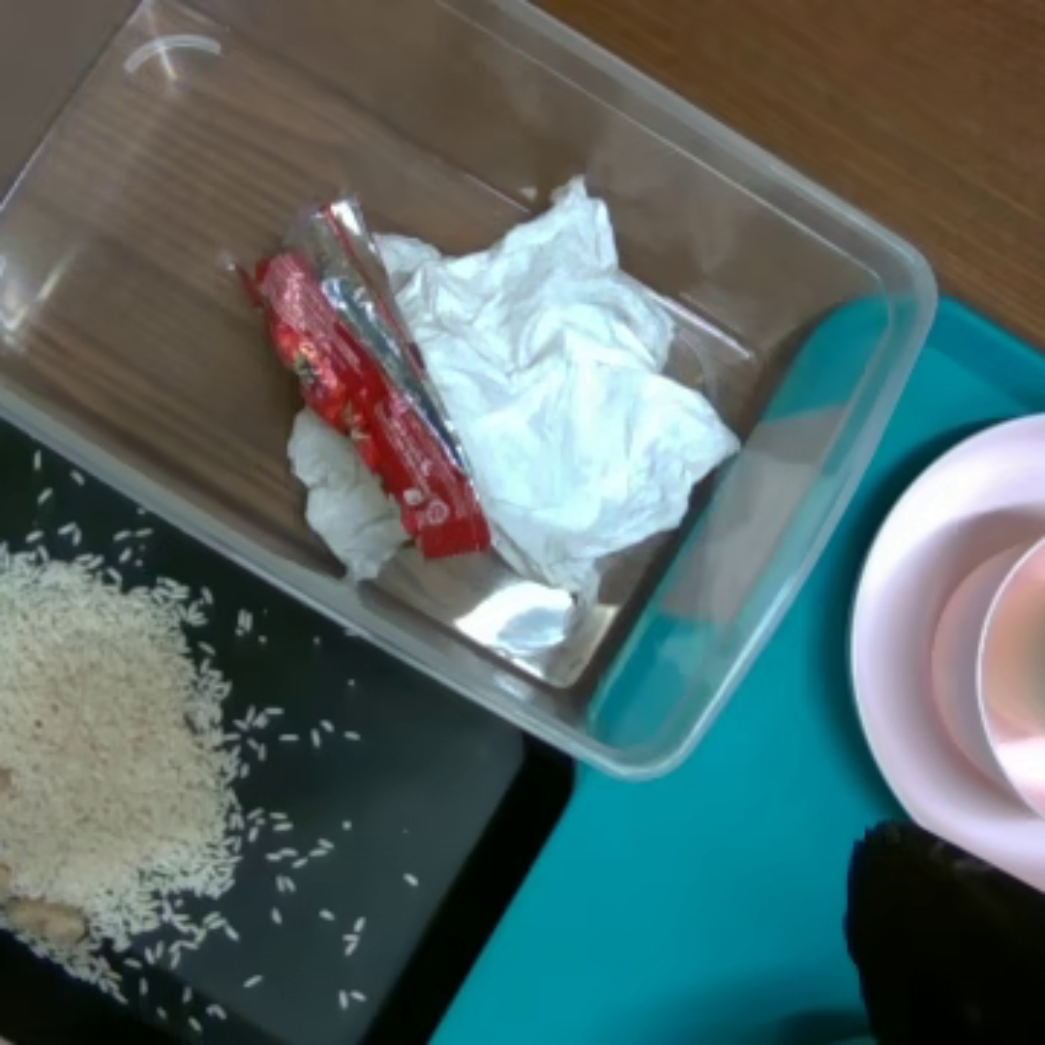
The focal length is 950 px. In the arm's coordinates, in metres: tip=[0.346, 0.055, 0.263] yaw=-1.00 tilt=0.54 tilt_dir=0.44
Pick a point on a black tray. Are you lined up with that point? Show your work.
Black tray: pixel (378, 782)
Where the gripper would land: (348, 667)
Error right in the image: about 0.012 m
Error up in the image: about -0.044 m
Image right, in the arm's axes = (cos(yaw), sin(yaw)) = (cos(-1.00), sin(-1.00)) = (0.540, -0.841)
Image up, in the arm's axes = (-sin(yaw), cos(yaw)) = (0.841, 0.540)
Move = error right * image right + error up * image up = 0.012 * (0.540, -0.841) + (-0.044) * (0.841, 0.540) = (-0.031, -0.034) m
New position = tip + move = (0.346, 0.055) + (-0.031, -0.034) = (0.315, 0.021) m
Length of the move = sqrt((-0.031)^2 + (-0.034)^2) = 0.046 m
Lined up (within 0.02 m)? 0.046 >= 0.02, so no
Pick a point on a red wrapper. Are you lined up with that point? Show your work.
Red wrapper: pixel (320, 280)
Where the gripper would land: (348, 667)
Error right in the image: about -0.013 m
Error up in the image: about 0.134 m
Image right, in the arm's axes = (cos(yaw), sin(yaw)) = (cos(-1.00), sin(-1.00)) = (0.540, -0.841)
Image up, in the arm's axes = (-sin(yaw), cos(yaw)) = (0.841, 0.540)
Move = error right * image right + error up * image up = -0.013 * (0.540, -0.841) + 0.134 * (0.841, 0.540) = (0.106, 0.083) m
New position = tip + move = (0.346, 0.055) + (0.106, 0.083) = (0.452, 0.138) m
Length of the move = sqrt(0.106^2 + 0.083^2) = 0.135 m
Lined up (within 0.02 m)? 0.135 >= 0.02, so no
